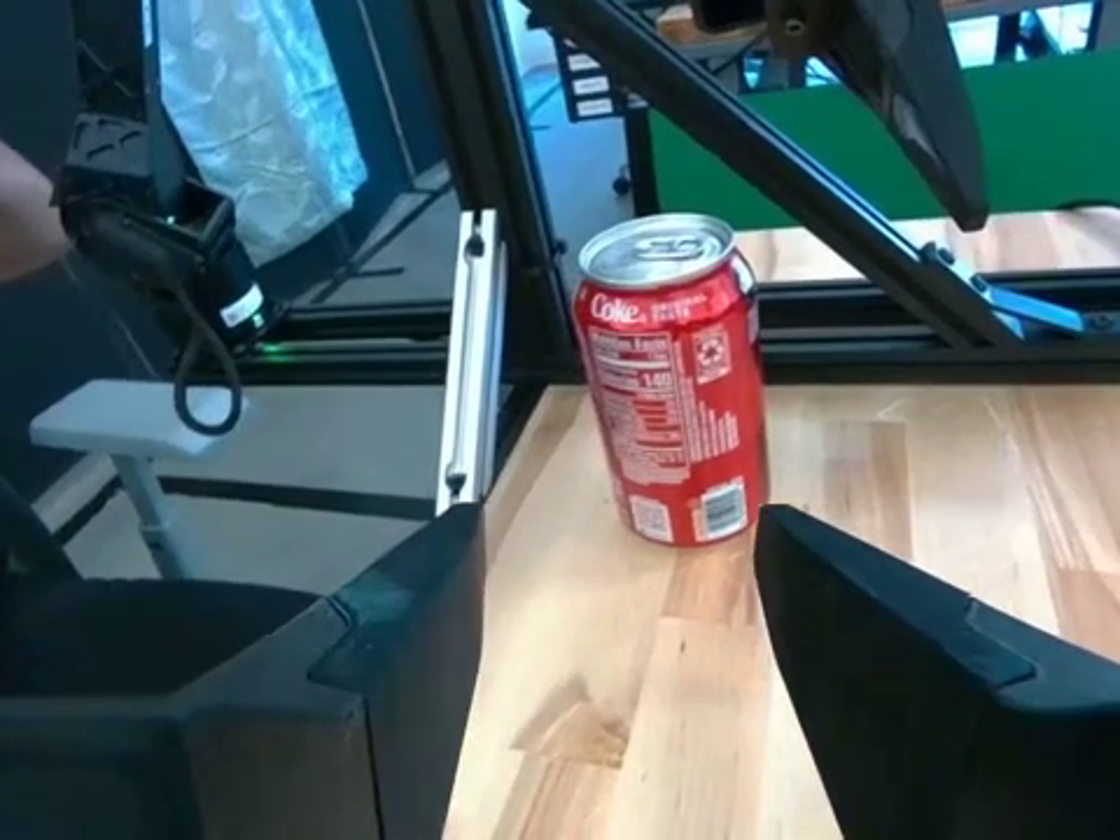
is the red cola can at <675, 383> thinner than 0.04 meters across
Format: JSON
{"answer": false}

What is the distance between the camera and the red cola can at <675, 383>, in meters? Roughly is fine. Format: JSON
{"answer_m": 0.26}

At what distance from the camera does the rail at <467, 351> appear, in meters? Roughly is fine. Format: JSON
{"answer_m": 0.37}

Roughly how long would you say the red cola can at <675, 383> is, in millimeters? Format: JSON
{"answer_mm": 127}

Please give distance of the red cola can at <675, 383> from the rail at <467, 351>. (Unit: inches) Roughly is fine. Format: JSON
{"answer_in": 6}

